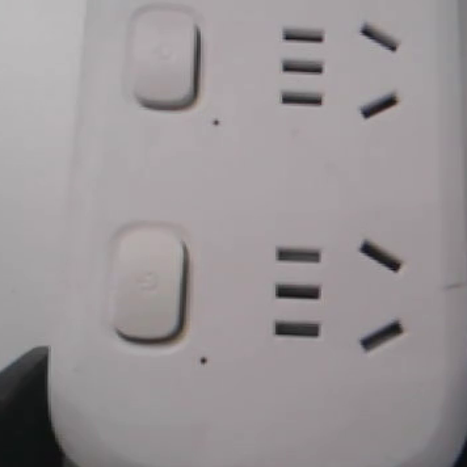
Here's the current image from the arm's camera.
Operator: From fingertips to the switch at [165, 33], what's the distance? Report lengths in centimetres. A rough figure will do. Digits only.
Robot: 7
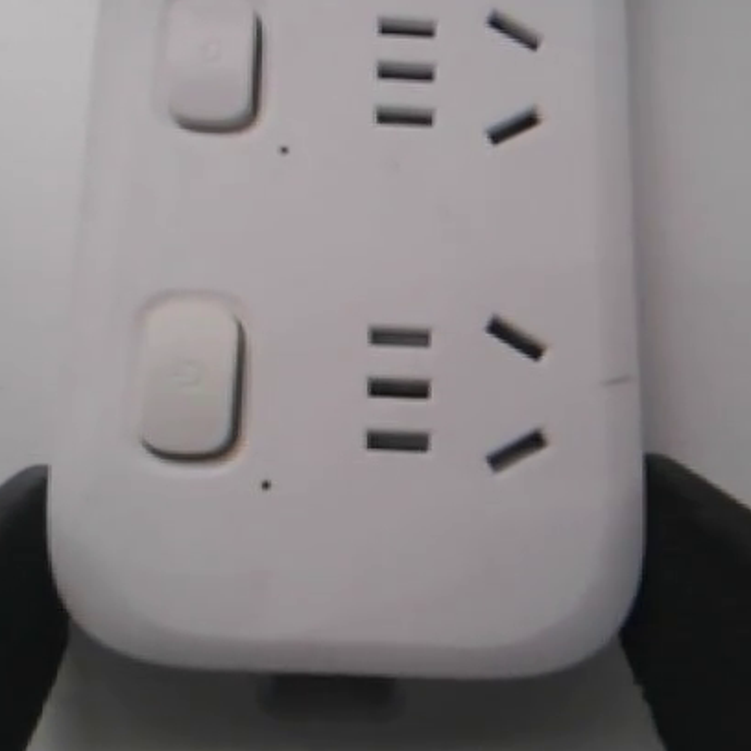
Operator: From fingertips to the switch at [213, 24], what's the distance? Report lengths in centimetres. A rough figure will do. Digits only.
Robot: 7
